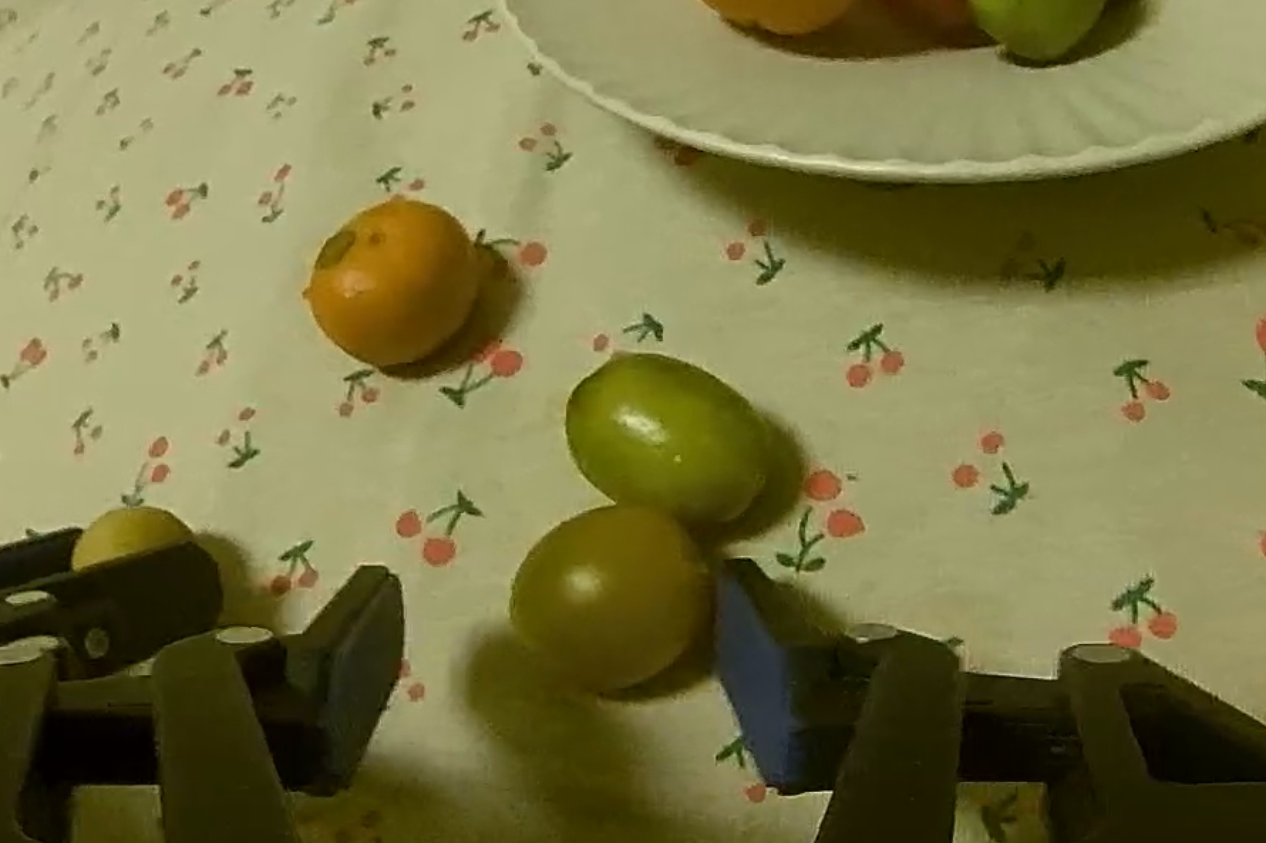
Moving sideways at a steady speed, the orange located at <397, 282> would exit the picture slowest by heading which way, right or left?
right
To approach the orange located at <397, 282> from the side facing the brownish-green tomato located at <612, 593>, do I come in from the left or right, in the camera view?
right
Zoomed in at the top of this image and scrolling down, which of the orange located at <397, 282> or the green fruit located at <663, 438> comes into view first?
the orange
